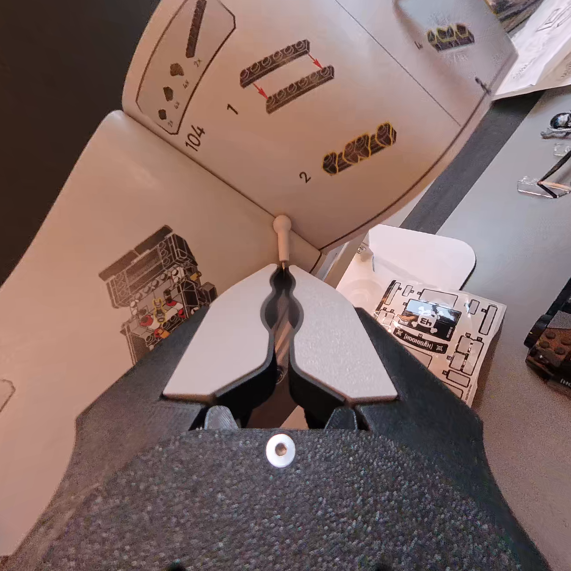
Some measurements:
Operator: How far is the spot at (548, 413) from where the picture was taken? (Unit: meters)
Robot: It's about 0.177 m away.
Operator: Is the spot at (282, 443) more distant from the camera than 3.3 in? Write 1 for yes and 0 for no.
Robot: 0
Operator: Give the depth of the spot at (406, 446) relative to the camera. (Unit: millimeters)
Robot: Around 54 mm.
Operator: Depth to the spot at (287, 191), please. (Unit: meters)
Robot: It's 0.129 m away.
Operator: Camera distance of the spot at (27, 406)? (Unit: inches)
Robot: 4.0 in.
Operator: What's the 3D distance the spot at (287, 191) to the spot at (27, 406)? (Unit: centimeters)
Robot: Somewhere around 15.3 cm.
